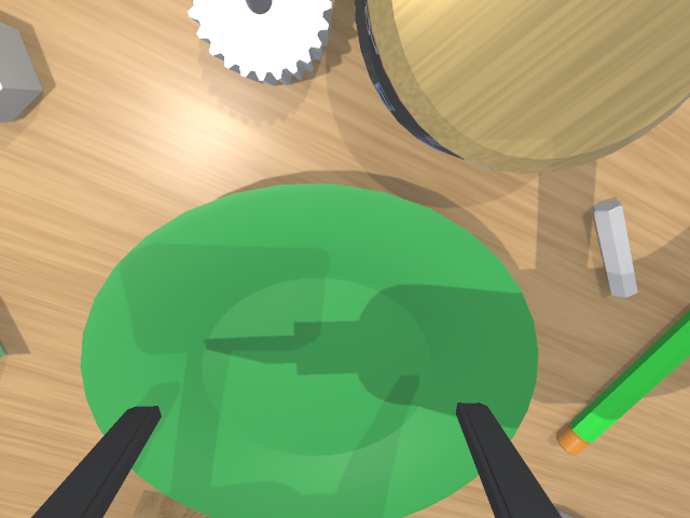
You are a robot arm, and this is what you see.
From the camera, how far is the pencil at pixel column 629, row 387? -> 0.148 m
Guess how far the point at column 536, row 147 is from the lens. -> 0.077 m
Which is nearer to us in this shot, the gear at pixel column 264, row 36 or the plate at pixel column 308, row 353? -> the gear
I'm trying to tell which is farther from the camera, the point at column 272, row 463 or the point at column 100, row 250. -> the point at column 272, row 463
